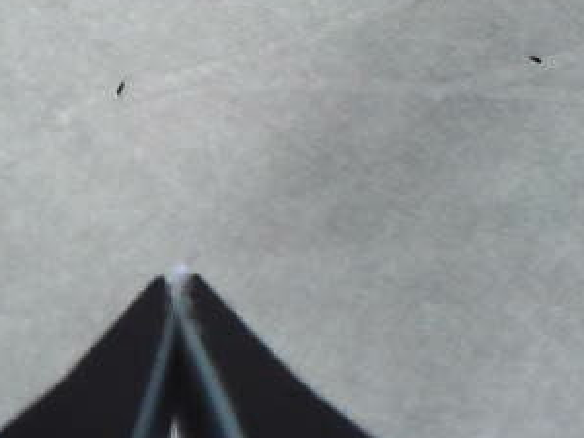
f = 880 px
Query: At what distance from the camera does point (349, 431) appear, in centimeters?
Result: 9.1 cm
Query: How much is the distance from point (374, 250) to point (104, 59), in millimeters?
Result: 133 mm
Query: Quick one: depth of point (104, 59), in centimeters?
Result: 32.4 cm
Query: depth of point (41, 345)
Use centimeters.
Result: 31.2 cm
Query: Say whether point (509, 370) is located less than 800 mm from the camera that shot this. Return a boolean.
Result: true
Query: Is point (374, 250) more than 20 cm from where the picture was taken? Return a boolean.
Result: true
